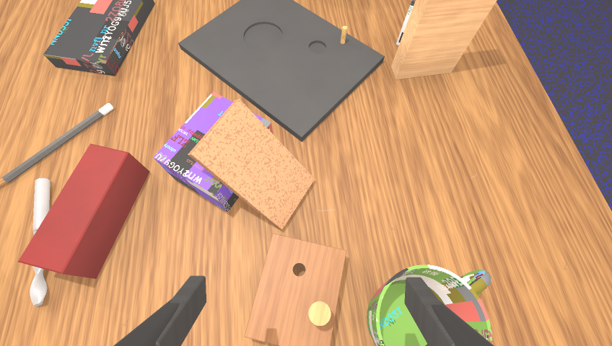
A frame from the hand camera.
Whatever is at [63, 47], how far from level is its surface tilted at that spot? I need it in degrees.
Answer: 0°
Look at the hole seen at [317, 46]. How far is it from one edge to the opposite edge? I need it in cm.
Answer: 2.1 centimetres
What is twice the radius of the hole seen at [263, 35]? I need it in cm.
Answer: 4.7 centimetres
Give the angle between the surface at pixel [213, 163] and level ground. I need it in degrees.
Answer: 45°
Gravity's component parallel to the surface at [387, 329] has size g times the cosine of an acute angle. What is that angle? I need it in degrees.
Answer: 90°
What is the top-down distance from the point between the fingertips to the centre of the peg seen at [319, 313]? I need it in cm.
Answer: 1.5 centimetres
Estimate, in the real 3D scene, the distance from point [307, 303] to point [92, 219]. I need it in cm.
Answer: 18.0 centimetres
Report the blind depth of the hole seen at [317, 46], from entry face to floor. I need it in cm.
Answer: 0.4 centimetres
